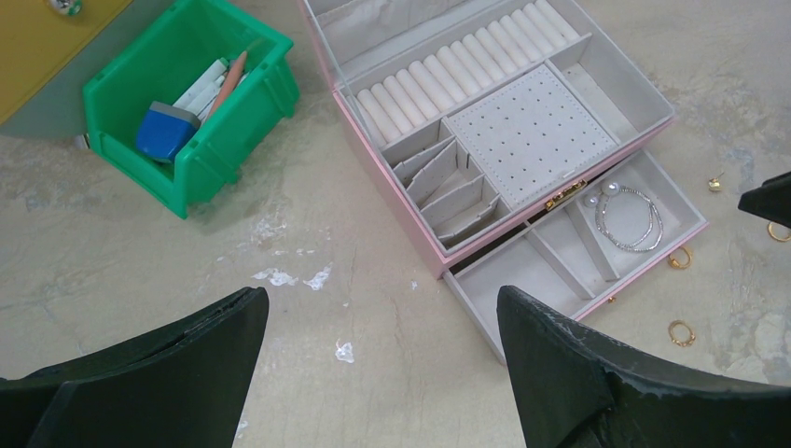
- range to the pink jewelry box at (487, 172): 31.5 cm
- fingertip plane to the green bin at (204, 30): 32.6 cm
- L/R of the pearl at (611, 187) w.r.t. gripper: right
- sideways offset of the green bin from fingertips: left 18.6 cm
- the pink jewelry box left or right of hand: right
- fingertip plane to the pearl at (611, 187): 20.0 cm
